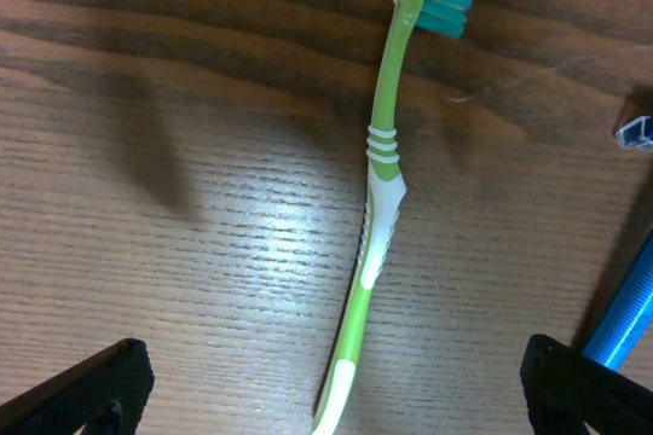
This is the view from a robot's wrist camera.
- Determine whether the handle at x=330, y=393 is down or up from the razor at x=652, y=278 in the image.
= down
- If the toothbrush at x=369, y=242 stays put, which way does the razor at x=652, y=278 go to reach it, right or left?
= left
- For the handle at x=330, y=393 to end up at the razor at x=652, y=278, does it shift right or left?
= right
- In the displayed image, does the toothbrush at x=369, y=242 lie down or up relative to the handle at x=330, y=393?
= up
- Hey, if I nudge the gripper 2 cm forward, are the fingertips going to end up past the razor at x=652, y=278? True or false?
= false
